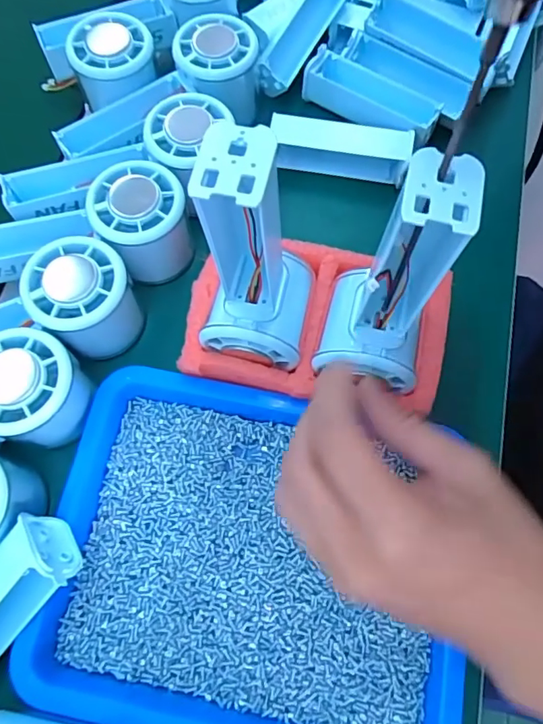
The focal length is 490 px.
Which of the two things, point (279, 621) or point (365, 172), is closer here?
point (279, 621)

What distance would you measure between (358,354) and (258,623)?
0.494ft

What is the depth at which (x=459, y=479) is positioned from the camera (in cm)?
18.0

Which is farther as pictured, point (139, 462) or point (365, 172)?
point (365, 172)

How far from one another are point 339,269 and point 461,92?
0.177m

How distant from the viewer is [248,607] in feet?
0.858

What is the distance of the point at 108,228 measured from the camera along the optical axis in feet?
0.924

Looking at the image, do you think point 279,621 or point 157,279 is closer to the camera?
point 279,621

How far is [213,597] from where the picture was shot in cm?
26.4

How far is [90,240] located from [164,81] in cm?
14.5

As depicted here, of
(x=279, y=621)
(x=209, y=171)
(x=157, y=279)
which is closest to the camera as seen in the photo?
(x=209, y=171)

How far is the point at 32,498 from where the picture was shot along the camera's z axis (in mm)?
269

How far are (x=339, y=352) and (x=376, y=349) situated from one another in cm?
1.8

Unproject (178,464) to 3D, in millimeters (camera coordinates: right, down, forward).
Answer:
(-54, 60, 287)

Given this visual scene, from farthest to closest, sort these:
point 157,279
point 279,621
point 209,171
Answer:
point 157,279 > point 279,621 > point 209,171

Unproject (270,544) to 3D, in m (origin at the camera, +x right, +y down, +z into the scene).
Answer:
(-0.001, 0.101, 0.272)

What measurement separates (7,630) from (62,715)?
0.161 feet

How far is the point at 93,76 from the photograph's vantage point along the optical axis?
0.324 meters

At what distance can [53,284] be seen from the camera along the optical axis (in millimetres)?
268

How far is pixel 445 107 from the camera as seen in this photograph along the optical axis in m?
0.349

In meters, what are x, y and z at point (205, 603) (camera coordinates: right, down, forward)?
(-0.035, 0.129, 0.264)

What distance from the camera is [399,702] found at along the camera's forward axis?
0.244 m

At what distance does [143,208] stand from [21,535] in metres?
0.184
